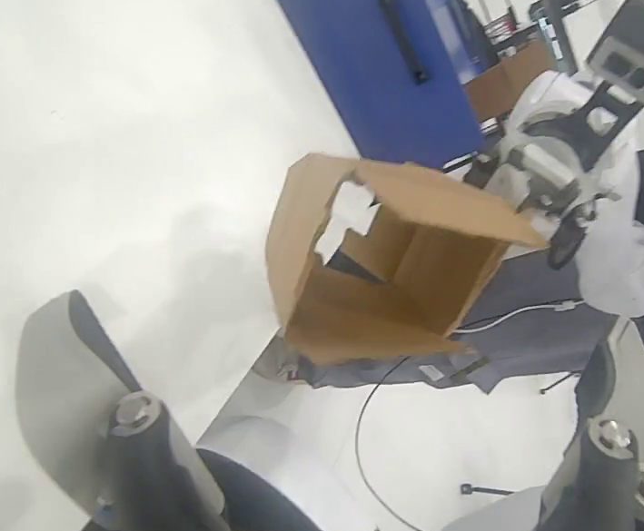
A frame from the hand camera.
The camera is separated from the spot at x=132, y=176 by 13.9 in.
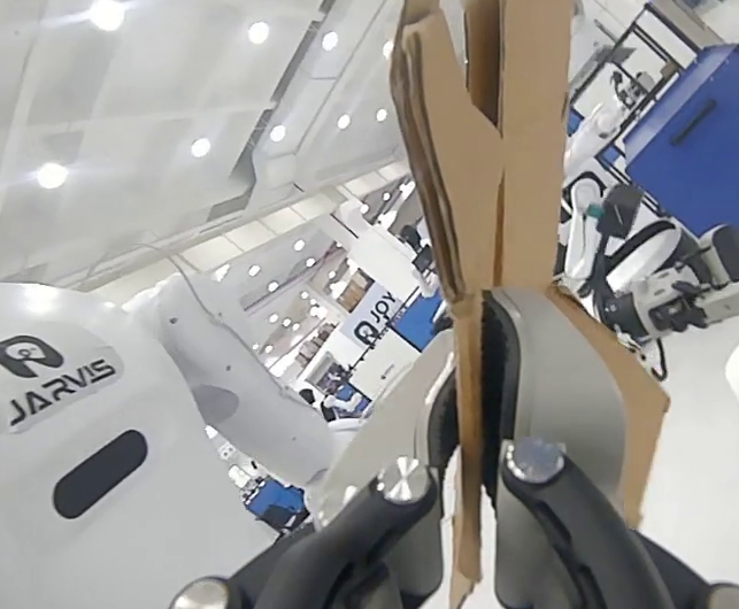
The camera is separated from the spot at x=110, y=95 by 196.8 in.
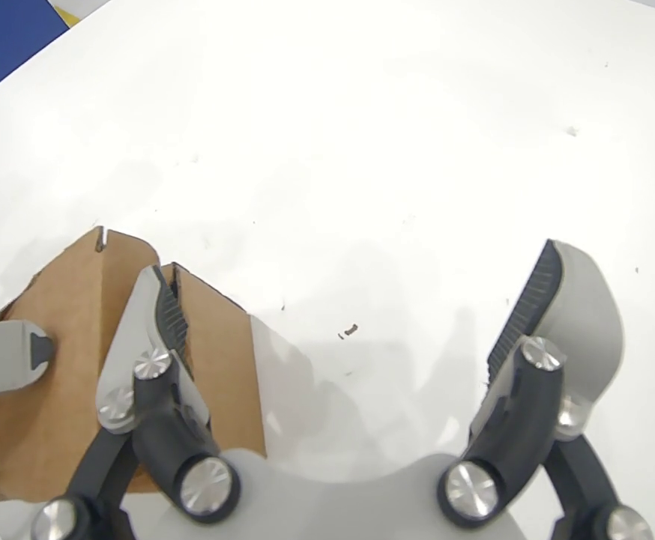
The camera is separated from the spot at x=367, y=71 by 11.7 in.
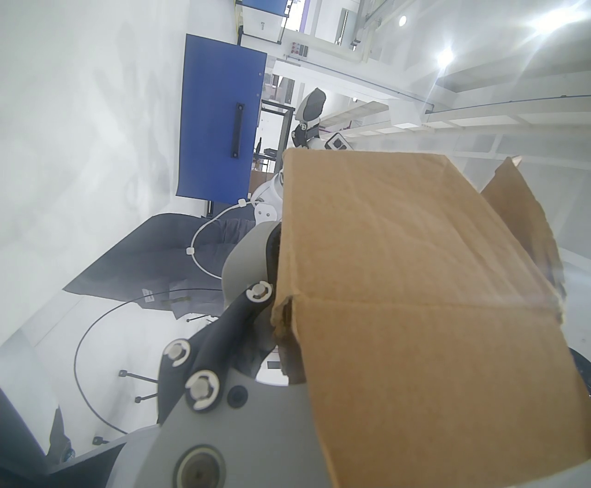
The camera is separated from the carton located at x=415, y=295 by 2.5 in.
